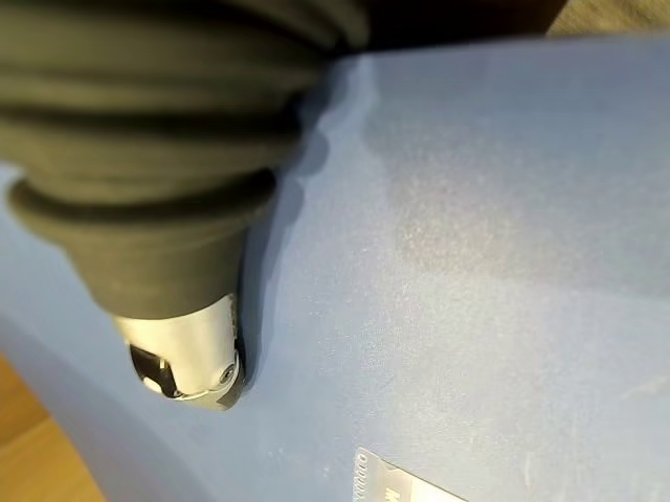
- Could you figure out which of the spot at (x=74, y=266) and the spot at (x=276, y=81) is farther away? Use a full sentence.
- Out of the spot at (x=74, y=266) and the spot at (x=276, y=81), the one further from the camera is the spot at (x=74, y=266).
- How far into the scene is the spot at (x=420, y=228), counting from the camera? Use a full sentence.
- Looking through the camera, the spot at (x=420, y=228) is about 7.4 cm away.
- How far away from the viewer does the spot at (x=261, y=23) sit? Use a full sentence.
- The spot at (x=261, y=23) has a depth from the camera of 5.3 cm.
